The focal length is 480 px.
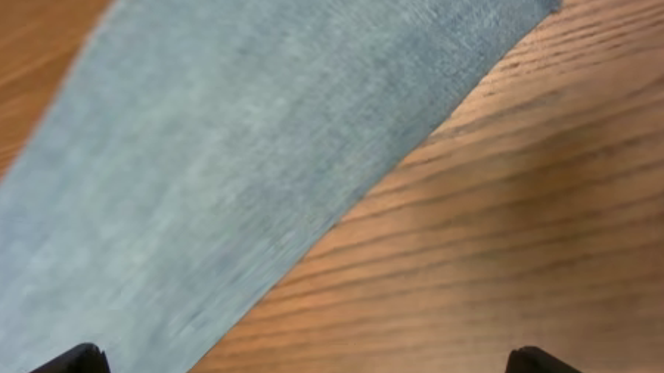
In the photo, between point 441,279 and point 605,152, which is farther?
point 441,279

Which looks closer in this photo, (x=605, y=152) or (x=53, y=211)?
(x=605, y=152)

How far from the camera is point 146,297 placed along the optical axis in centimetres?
28.5

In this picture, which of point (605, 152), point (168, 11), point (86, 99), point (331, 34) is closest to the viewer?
point (605, 152)

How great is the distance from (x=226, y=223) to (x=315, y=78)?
9.1 centimetres

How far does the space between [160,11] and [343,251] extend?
15.8 centimetres

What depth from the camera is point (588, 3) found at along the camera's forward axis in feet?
0.609

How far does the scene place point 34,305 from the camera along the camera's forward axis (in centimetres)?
32.2

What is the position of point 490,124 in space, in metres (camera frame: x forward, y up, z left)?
(0.204, 0.026, -0.066)

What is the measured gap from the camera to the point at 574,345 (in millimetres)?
207

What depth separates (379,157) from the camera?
0.222 meters

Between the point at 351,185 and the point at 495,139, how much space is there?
0.218ft

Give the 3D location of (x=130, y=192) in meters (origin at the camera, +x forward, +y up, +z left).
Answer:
(0.276, -0.003, 0.119)

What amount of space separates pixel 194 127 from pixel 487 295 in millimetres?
168

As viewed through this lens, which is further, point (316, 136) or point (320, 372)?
point (320, 372)

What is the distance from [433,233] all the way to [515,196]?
39 mm

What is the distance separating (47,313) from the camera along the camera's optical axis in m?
0.319

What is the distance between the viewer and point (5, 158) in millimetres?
308

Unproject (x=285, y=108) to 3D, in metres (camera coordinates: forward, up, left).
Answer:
(0.234, 0.038, 0.023)

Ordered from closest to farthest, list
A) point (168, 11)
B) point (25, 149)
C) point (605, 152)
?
point (605, 152)
point (168, 11)
point (25, 149)

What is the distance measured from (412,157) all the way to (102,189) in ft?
0.614

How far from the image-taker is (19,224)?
31.3 centimetres

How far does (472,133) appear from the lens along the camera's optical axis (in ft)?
0.680
